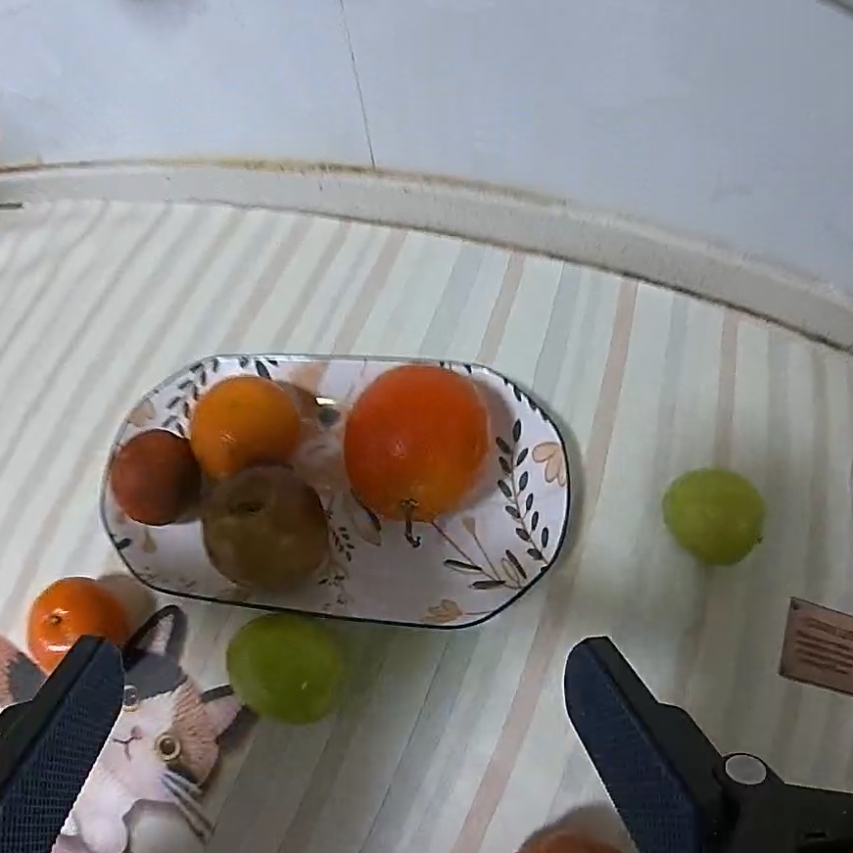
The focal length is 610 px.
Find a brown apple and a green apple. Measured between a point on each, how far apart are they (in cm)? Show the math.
Brown apple: pixel (263, 524), depth ≈ 29.0 cm
Green apple: pixel (287, 667), depth ≈ 27.4 cm
Gap across the image ≈ 6.8 cm
Depth gap = 29.0 - 27.4 = 1.6 cm
Total distance = √(gap across the image² + depth gap²) = √(6.8² + 1.6²) = 7.0 cm
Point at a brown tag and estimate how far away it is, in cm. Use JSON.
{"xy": [828, 645], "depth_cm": 26.3}
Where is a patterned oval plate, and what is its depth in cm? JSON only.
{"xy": [501, 585], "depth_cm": 30.0}
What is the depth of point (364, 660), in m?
0.32
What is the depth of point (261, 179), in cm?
44.8
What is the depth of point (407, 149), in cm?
38.4
